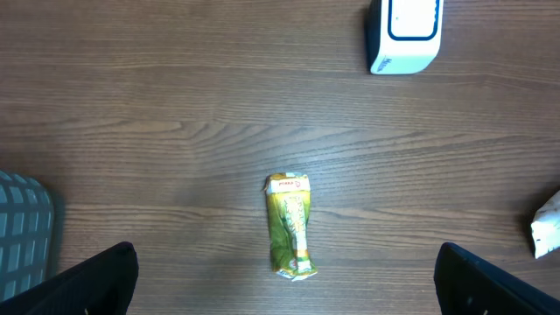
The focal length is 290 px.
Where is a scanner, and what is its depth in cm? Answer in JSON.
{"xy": [404, 32], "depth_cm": 39.0}
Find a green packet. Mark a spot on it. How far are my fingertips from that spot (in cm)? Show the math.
Where the fingertips would meet: at (278, 259), depth ≈ 9.5 cm
Green packet: at (290, 225), depth ≈ 35.9 cm
Ahead = object depth − fingertip depth = 35.9 − 9.5 = 26.4 cm
Right of the fingertips ≈ 1.3 cm
Down from the fingertips ≈ 5.0 cm
Straight-line distance = √(ahead² + right² + down²) = √(26.4² + 1.3² + 5.0²) = 26.9 cm
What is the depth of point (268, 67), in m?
0.44
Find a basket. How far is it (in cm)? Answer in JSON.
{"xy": [21, 228], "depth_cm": 30.6}
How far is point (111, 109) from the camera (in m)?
0.41
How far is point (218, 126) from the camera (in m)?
0.42
